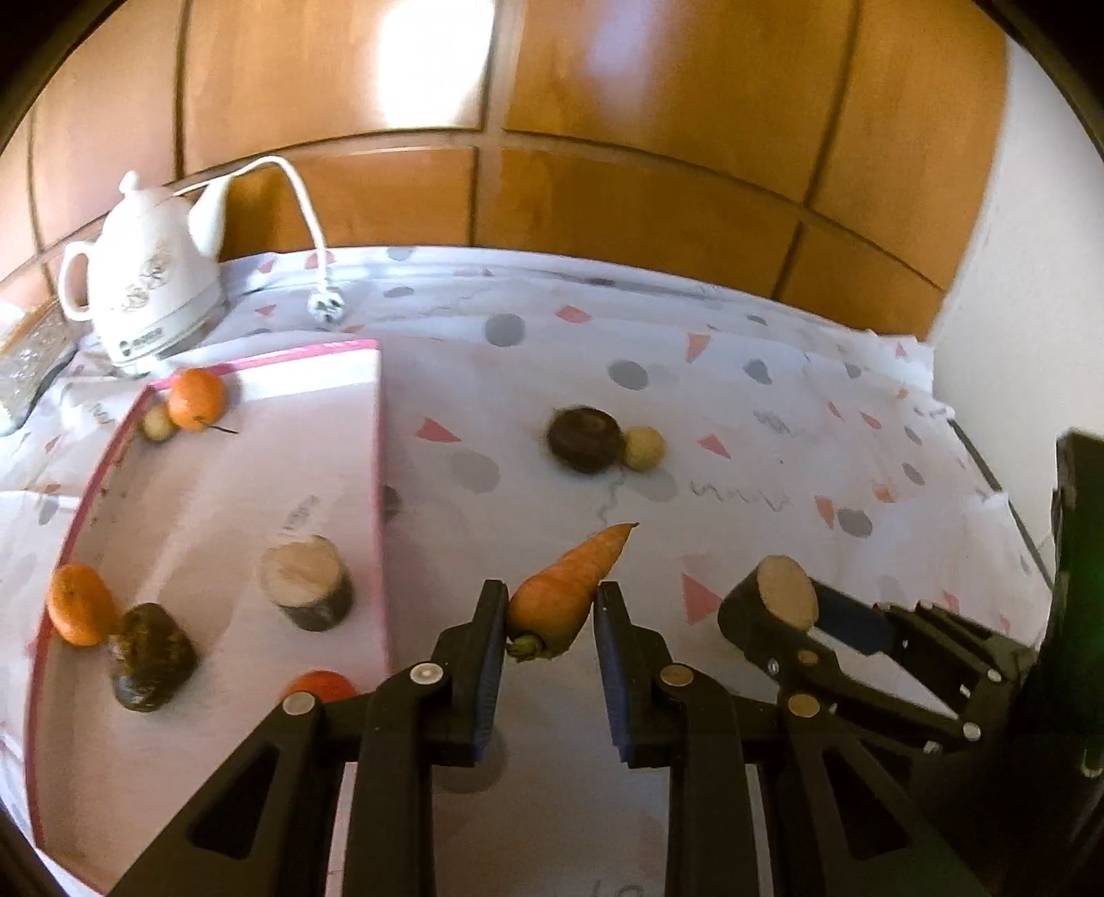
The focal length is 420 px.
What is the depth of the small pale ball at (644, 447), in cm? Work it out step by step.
Real span ≈ 2.6 cm
Edge pixels: (642, 471), (646, 426)
Span in pixels = sqrt((646 - 642)^2 + (471 - 426)^2) = 45 px
Distance = focal length * real span / span in pixels = 420 * 2.6 / 45 = 24.3 cm
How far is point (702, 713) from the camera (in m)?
0.063
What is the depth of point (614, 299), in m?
0.394
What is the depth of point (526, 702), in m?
0.140
